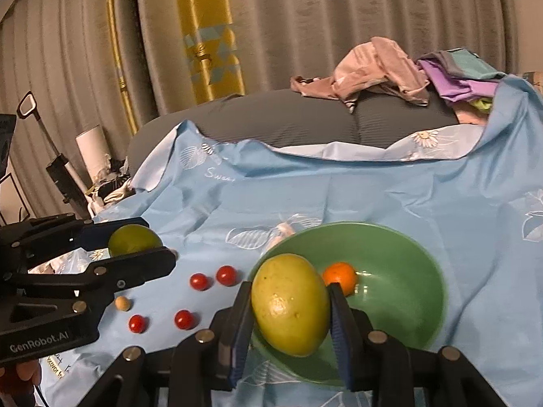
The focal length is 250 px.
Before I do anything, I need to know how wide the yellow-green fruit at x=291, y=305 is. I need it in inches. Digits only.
1.2

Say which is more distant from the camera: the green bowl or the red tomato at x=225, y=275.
red tomato

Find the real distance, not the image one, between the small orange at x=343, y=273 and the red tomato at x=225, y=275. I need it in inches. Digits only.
6.6

